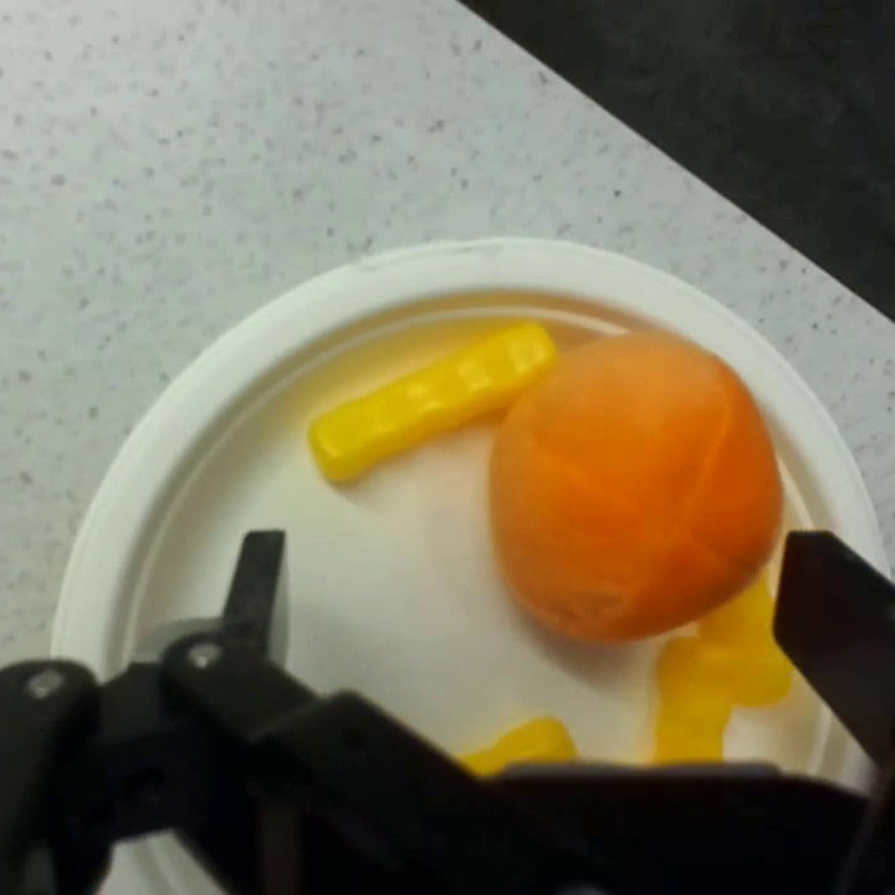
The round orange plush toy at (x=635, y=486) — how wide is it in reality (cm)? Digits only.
4.9
